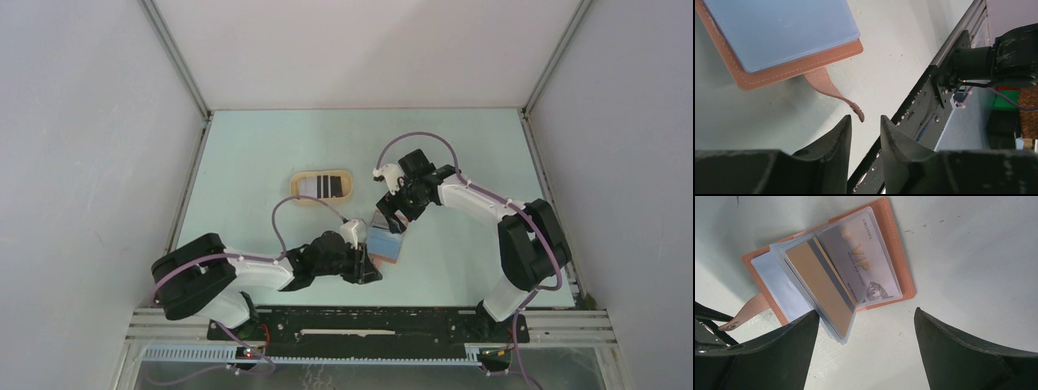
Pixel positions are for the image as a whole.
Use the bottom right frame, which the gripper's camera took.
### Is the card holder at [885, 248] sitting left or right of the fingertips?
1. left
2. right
2. right

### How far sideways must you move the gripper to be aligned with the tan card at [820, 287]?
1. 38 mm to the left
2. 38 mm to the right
1. 38 mm to the left

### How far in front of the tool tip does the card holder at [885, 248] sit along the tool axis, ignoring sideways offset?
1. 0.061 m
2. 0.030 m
1. 0.061 m

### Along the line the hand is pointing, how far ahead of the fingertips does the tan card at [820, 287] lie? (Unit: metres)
0.014 m

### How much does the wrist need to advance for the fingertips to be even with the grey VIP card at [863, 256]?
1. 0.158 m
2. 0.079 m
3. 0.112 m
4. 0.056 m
4. 0.056 m

